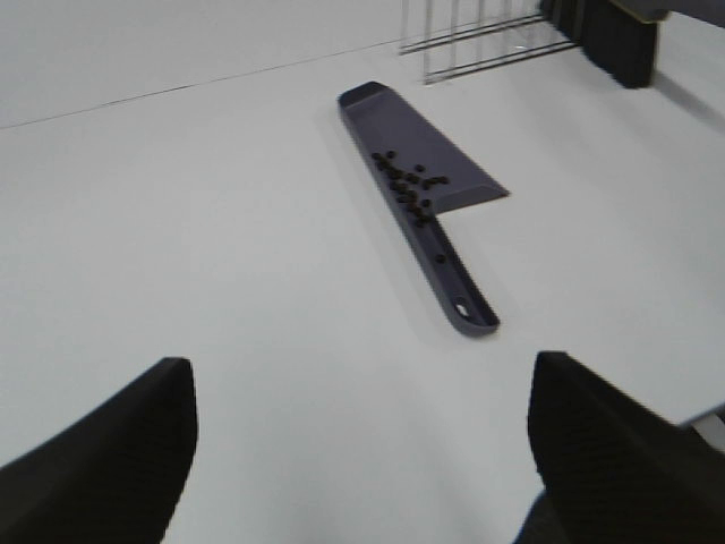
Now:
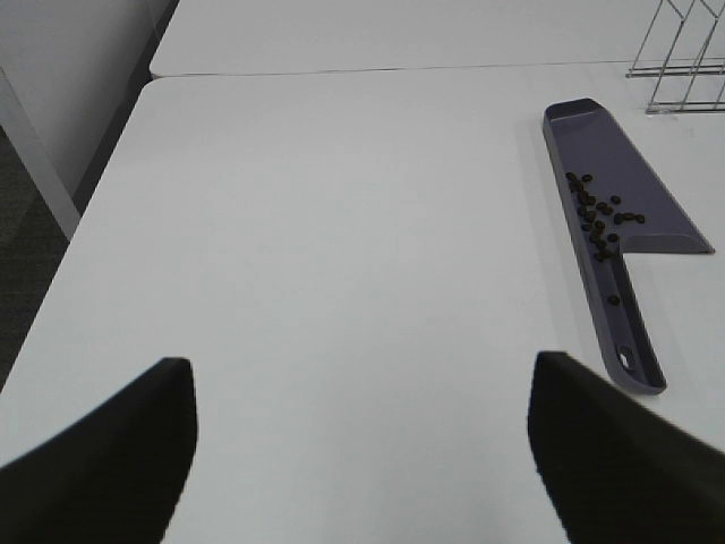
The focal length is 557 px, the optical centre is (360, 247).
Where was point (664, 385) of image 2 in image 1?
[498, 321]
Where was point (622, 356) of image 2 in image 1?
[459, 306]
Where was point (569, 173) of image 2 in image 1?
[374, 154]
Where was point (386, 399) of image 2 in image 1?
[259, 422]
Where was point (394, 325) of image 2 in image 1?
[249, 346]
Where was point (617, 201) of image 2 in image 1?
[421, 169]
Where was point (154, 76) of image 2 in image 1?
out of view
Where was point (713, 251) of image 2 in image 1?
[508, 193]
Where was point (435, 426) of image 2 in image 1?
[314, 431]
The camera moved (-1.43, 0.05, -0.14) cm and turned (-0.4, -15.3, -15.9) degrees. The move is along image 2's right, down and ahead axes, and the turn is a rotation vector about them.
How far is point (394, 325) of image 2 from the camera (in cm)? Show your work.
Match in image 1: (249, 346)
Lens distortion: small
Without the rotation = (249, 346) rotated by (0.4, 15.3, 15.9) degrees = (376, 327)
Shift in x = 376 − 394 = -18 px
Pixels from centre = 376 − 360 = 16 px
Depth = (focal length × move right − pixels from centre × move ahead) ÷ shift = (557 × (-1.43) − 16 × (-0.14)) ÷ (-18) = (-796.51 − (-2.24)) ÷ (-18) = -794.27 ÷ (-18) = 44.1 cm
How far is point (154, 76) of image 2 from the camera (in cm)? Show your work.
Match in image 1: out of view, so can't triangulate
Depth by eye ≈ 69.3 cm
